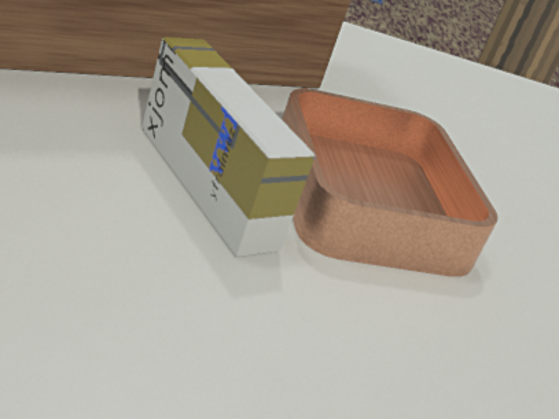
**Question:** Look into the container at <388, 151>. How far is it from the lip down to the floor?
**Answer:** 1.6cm.

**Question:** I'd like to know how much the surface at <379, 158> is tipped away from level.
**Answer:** 0°.

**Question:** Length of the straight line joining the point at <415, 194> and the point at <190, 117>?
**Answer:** 8.4cm.

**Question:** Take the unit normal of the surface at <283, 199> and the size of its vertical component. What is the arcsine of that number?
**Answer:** 0°.

